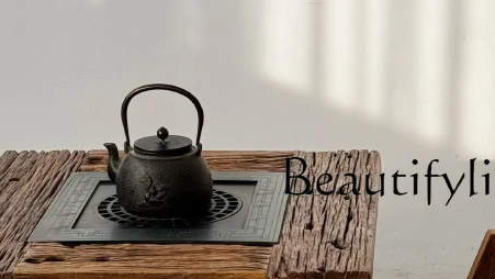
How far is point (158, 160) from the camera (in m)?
2.180
